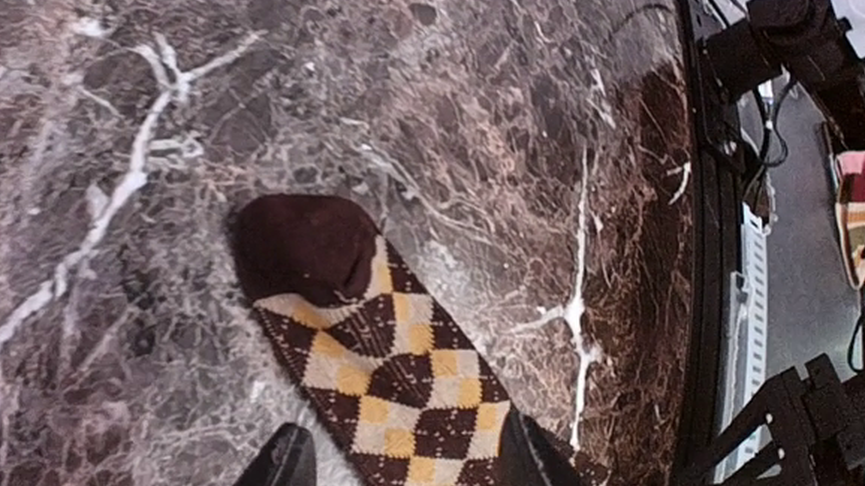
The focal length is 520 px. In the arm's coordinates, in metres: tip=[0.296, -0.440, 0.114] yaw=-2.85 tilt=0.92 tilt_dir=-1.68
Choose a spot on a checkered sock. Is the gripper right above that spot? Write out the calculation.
Checkered sock: pixel (394, 377)
Going straight down, the gripper lands at: (281, 408)
Gap right in the image: about 0.039 m
Gap up in the image: about 0.012 m
Image right, in the arm's axes = (cos(yaw), sin(yaw)) = (cos(-2.85), sin(-2.85)) = (-0.958, -0.287)
Image up, in the arm's axes = (-sin(yaw), cos(yaw)) = (0.287, -0.958)
Move = gap right * image right + gap up * image up = 0.039 * (-0.958, -0.287) + 0.012 * (0.287, -0.958) = (-0.034, -0.023) m
Goal = tip + move = (0.296, -0.440) + (-0.034, -0.023) = (0.262, -0.463) m
Length of the move = sqrt((-0.034)^2 + (-0.023)^2) = 0.041 m
Lined up (within 0.02 m)? 0.041 >= 0.02, so no
